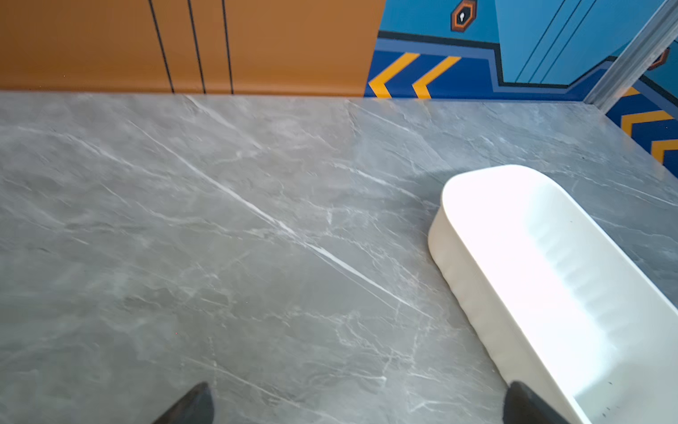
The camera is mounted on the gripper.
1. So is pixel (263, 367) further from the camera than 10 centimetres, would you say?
Yes.
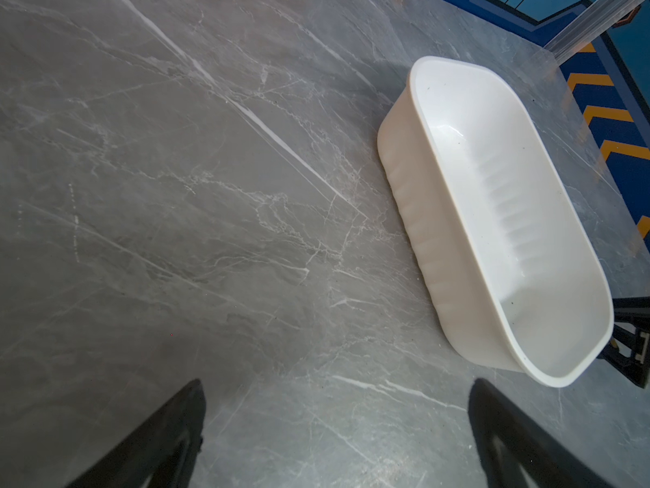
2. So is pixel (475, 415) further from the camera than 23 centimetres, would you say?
No.
